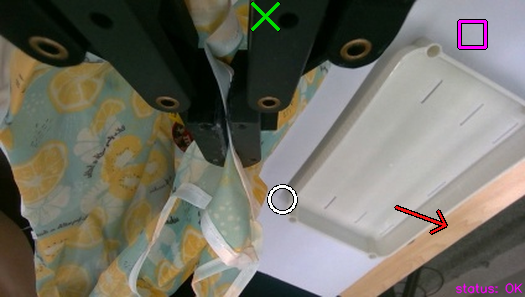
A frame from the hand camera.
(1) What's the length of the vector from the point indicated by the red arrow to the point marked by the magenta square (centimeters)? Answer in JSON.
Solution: {"answer_cm": 33.7}
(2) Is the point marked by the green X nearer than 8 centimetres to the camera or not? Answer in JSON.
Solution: {"answer": true}
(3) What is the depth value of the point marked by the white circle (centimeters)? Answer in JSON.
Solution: {"answer_cm": 48.5}
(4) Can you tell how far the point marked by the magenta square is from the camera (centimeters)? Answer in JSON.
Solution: {"answer_cm": 30.0}
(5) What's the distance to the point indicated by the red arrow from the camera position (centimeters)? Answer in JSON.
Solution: {"answer_cm": 48.1}
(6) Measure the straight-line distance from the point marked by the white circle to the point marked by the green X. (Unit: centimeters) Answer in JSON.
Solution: {"answer_cm": 45.3}
